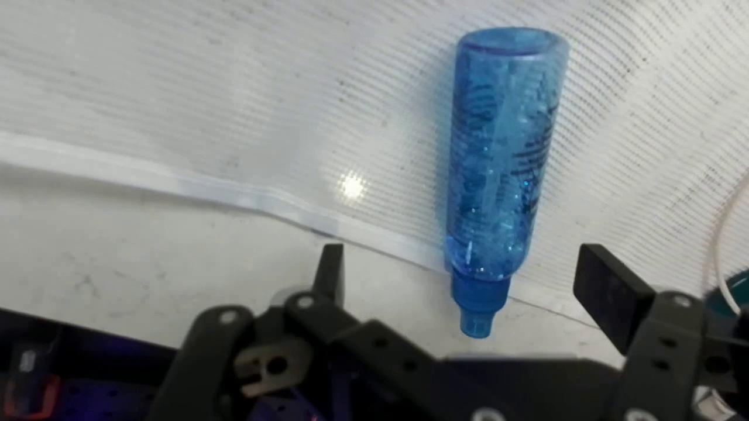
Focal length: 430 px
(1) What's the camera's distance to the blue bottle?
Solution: 13.0cm
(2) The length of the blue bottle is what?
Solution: 11.0cm
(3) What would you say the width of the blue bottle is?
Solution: 3.0cm
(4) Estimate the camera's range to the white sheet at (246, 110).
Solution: 13.8cm
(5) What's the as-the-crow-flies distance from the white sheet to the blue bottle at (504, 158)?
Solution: 8.3cm
